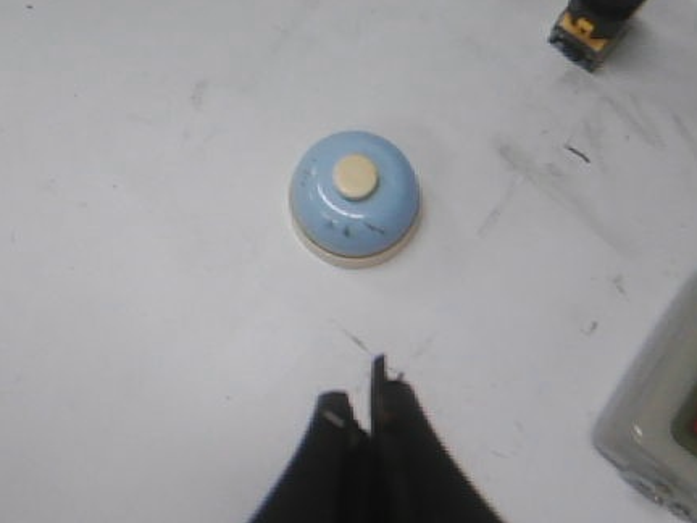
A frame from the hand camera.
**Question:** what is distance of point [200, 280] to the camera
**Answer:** I'd say 369mm.

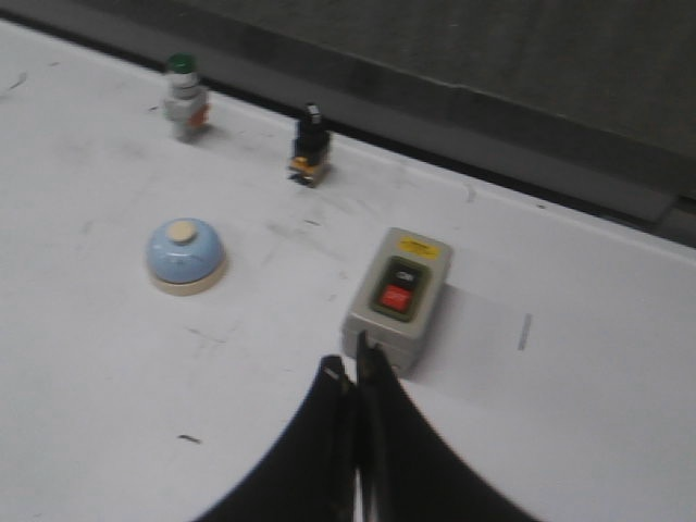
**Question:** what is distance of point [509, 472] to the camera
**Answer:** I'd say 354mm.

